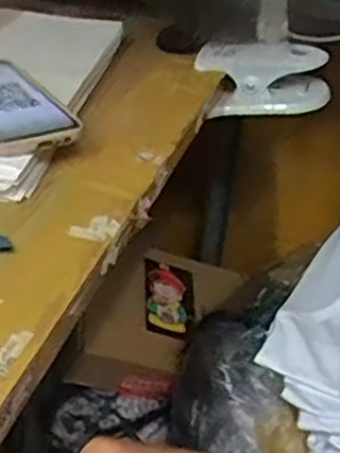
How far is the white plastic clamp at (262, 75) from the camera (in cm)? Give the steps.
Edges: (193, 66), (329, 60)
True size ≈ 14.0 cm
Size in pixels = √((329 - 193)² + (66 - 60)²) = 136 px
Focal length ≈ 730 px
Depth = focal length × true size / size in pixels = 730 × 14.0 / 136 = 75.1 cm
